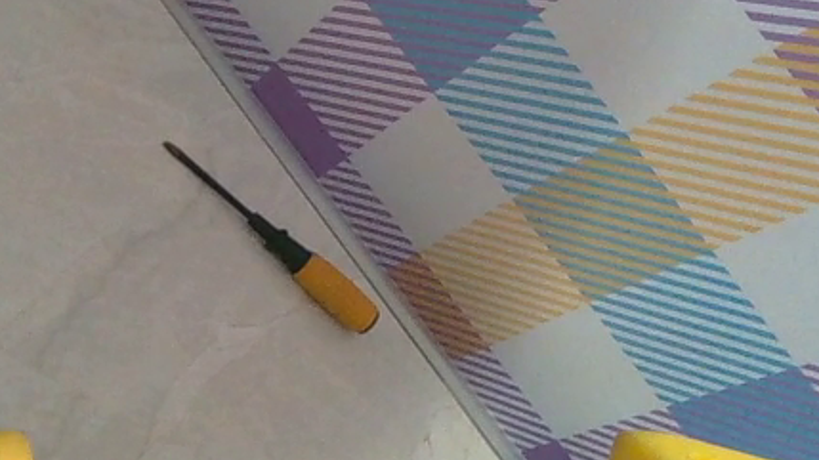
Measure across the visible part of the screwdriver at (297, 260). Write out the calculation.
True size: about 16.1 cm
Opposite edges: (164, 142), (371, 326)
Apparent size = sqrt((371 - 164)^2 + (326 - 142)^2) = 277 px
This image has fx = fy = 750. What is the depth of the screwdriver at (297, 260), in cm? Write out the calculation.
Distance = focal length * true size / apparent size = 750 * 16.1 / 277 = 43.6 cm
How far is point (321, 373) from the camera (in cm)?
42.7
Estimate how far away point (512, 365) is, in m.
0.551
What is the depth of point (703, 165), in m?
0.428
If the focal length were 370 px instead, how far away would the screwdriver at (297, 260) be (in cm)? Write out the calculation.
Distance = focal length * true size / apparent size = 370 * 16.1 / 277 = 21.5 cm
